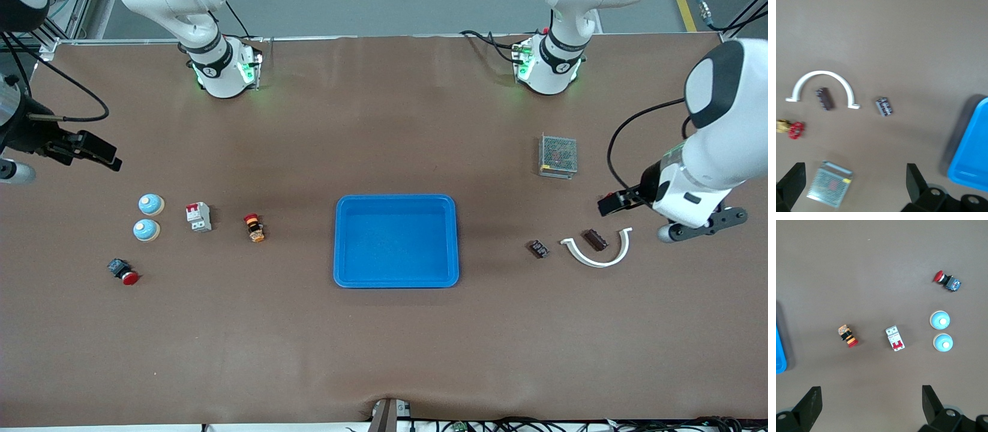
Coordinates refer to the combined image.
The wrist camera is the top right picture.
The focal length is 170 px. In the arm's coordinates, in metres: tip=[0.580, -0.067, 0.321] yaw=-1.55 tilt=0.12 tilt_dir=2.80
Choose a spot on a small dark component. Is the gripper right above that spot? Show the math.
Small dark component: pixel (824, 98)
Going straight down, the gripper lands at: (867, 107)
Error right in the image ≈ -0.114 m
Error up in the image ≈ 0.029 m
Image right, in the arm's axes = (cos(yaw), sin(yaw)) = (cos(-1.55), sin(-1.55)) = (0.021, -1.000)
Image up, in the arm's axes = (-sin(yaw), cos(yaw)) = (1.000, 0.021)
Move = error right × image right + error up × image up = -0.114 × (0.021, -1.000) + 0.029 × (1.000, 0.021) = (0.027, 0.115) m
New position = tip + move = (0.580, -0.067) + (0.027, 0.115) = (0.607, 0.048) m
Length of the move = √(0.027² + 0.115²) = 0.118 m
Lined up (within 0.02 m)? 0.118 ≥ 0.02, so no
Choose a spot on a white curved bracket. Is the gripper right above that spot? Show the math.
White curved bracket: pixel (822, 73)
Going straight down, the gripper lands at: (867, 107)
Error right in the image ≈ -0.117 m
Error up in the image ≈ 0.097 m
Image right, in the arm's axes = (cos(yaw), sin(yaw)) = (cos(-1.55), sin(-1.55)) = (0.021, -1.000)
Image up, in the arm's axes = (-sin(yaw), cos(yaw)) = (1.000, 0.021)
Move = error right × image right + error up × image up = -0.117 × (0.021, -1.000) + 0.097 × (1.000, 0.021) = (0.095, 0.119) m
New position = tip + move = (0.580, -0.067) + (0.095, 0.119) = (0.675, 0.052) m
Length of the move = √(0.095² + 0.119²) = 0.152 m
Lined up (within 0.02 m)? 0.152 ≥ 0.02, so no
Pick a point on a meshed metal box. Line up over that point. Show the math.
Meshed metal box: pixel (830, 183)
Going straight down, the gripper lands at: (867, 107)
Error right in the image ≈ -0.114 m
Error up in the image ≈ -0.227 m
Image right, in the arm's axes = (cos(yaw), sin(yaw)) = (cos(-1.55), sin(-1.55)) = (0.021, -1.000)
Image up, in the arm's axes = (-sin(yaw), cos(yaw)) = (1.000, 0.021)
Move = error right × image right + error up × image up = -0.114 × (0.021, -1.000) + (-0.227) × (1.000, 0.021) = (-0.229, 0.109) m
New position = tip + move = (0.580, -0.067) + (-0.229, 0.109) = (0.351, 0.042) m
Length of the move = √((-0.229)² + 0.109²) = 0.254 m
Lined up to begin with (within 0.02 m)? 0.254 ≥ 0.02, so no
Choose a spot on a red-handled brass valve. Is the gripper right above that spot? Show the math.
Red-handled brass valve: pixel (790, 128)
Going straight down, the gripper lands at: (867, 107)
Error right in the image ≈ -0.209 m
Error up in the image ≈ -0.048 m
Image right, in the arm's axes = (cos(yaw), sin(yaw)) = (cos(-1.55), sin(-1.55)) = (0.021, -1.000)
Image up, in the arm's axes = (-sin(yaw), cos(yaw)) = (1.000, 0.021)
Move = error right × image right + error up × image up = -0.209 × (0.021, -1.000) + (-0.048) × (1.000, 0.021) = (-0.052, 0.208) m
New position = tip + move = (0.580, -0.067) + (-0.052, 0.208) = (0.528, 0.141) m
Length of the move = √((-0.052)² + 0.208²) = 0.214 m
Lined up (within 0.02 m)? 0.214 ≥ 0.02, so no
